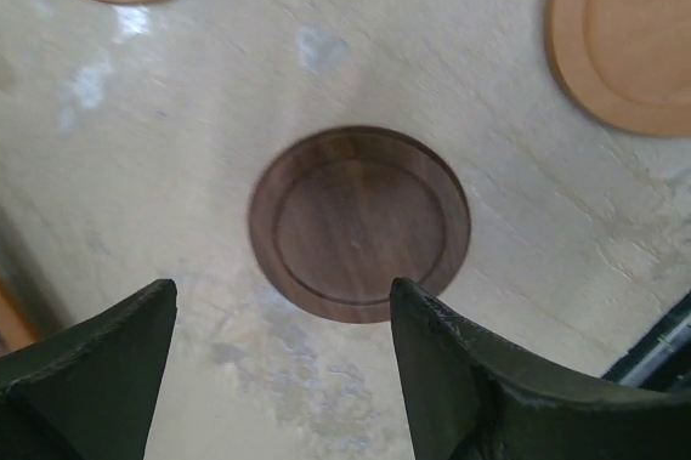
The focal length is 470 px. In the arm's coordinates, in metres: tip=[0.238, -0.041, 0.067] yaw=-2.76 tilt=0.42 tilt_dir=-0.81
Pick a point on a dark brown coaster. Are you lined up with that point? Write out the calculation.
Dark brown coaster: pixel (357, 209)
Spot straight below the gripper: (308, 217)
Error right in the image ≈ 0.020 m
Error up in the image ≈ 0.005 m
Image right, in the arm's axes = (cos(yaw), sin(yaw)) = (cos(-2.76), sin(-2.76)) = (-0.928, -0.372)
Image up, in the arm's axes = (-sin(yaw), cos(yaw)) = (0.372, -0.928)
Move = error right * image right + error up * image up = 0.020 * (-0.928, -0.372) + 0.005 * (0.372, -0.928) = (-0.017, -0.012) m
Target = tip + move = (0.238, -0.041) + (-0.017, -0.012) = (0.221, -0.053) m
Length of the move = sqrt((-0.017)^2 + (-0.012)^2) = 0.021 m
Lined up (within 0.02 m)? 0.021 >= 0.02, so no
